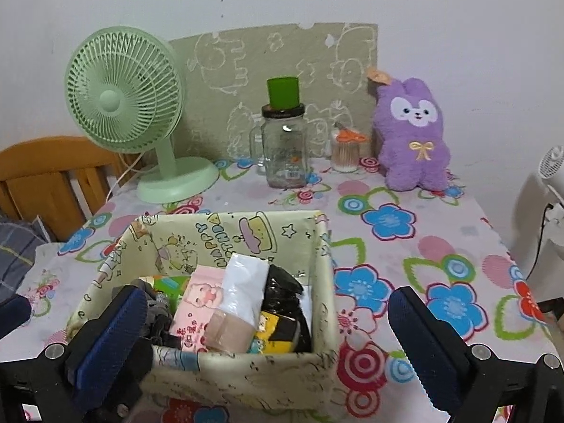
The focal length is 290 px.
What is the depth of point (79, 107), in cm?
38.6
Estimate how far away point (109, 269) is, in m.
0.230
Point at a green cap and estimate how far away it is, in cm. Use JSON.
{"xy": [283, 88], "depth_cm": 42.9}
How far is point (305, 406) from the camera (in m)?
0.186
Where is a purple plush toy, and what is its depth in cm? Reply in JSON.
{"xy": [407, 118], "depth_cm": 44.4}
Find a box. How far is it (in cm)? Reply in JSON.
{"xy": [167, 245], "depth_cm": 29.6}
